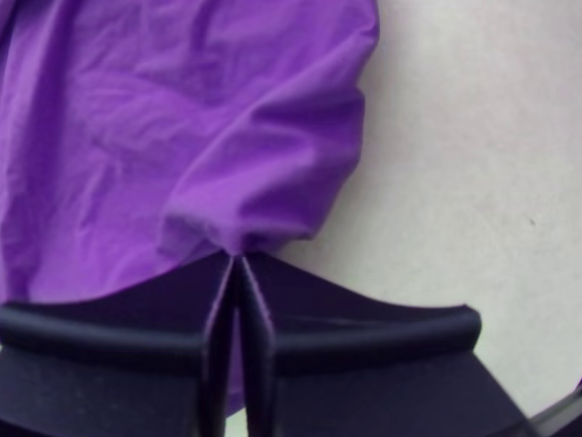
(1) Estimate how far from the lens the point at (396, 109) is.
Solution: Around 0.130 metres
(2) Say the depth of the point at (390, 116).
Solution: Around 0.131 metres
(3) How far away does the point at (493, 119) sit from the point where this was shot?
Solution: Around 0.122 metres
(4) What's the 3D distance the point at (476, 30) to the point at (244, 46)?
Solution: Around 0.099 metres
